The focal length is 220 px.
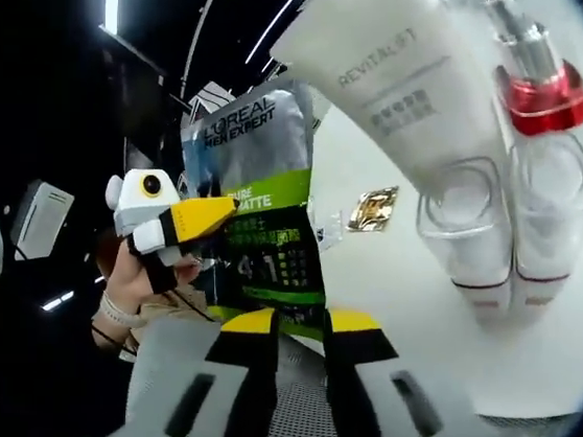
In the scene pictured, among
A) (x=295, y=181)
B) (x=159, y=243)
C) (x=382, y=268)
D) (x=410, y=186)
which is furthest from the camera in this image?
(x=410, y=186)

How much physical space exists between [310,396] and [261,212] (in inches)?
7.41

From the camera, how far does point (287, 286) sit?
12.7cm

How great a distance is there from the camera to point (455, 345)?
0.100 m

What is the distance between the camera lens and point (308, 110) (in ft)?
0.357

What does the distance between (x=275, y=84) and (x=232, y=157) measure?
5.4 cm

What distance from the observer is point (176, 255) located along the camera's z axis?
167 millimetres

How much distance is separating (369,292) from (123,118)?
94.2cm

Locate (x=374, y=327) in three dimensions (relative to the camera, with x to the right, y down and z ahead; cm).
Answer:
(3.4, 4.6, 8.0)

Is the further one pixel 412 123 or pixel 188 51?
pixel 188 51

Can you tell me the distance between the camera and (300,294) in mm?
124

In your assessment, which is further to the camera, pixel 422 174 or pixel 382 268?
pixel 382 268

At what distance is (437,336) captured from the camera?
0.117 m

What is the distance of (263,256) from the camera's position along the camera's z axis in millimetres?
132

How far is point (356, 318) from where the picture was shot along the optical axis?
0.295 feet

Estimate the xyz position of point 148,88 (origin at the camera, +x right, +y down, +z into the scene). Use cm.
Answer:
(-37.3, -32.8, 40.4)

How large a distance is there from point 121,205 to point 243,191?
143 mm

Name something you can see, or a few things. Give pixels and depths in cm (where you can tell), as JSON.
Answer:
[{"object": "red-collared pump bottle", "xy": [539, 97]}, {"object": "white Revitalift tube", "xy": [409, 87], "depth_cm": 5.0}]
